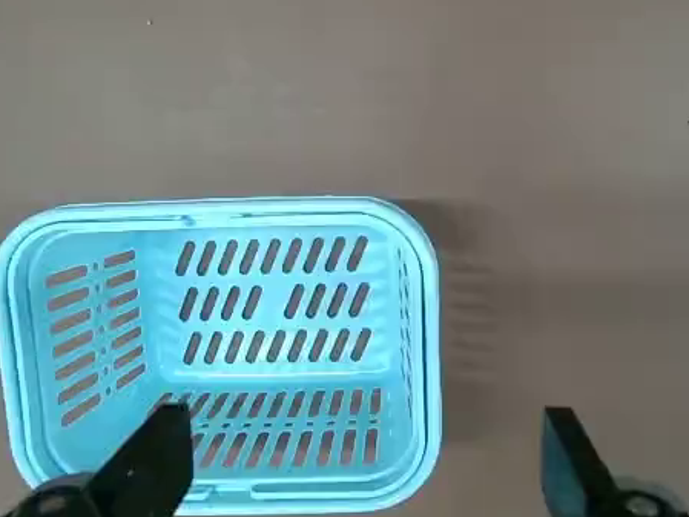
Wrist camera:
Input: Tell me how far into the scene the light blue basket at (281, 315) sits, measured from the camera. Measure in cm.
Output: 61.0
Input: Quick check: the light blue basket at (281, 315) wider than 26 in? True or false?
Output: false
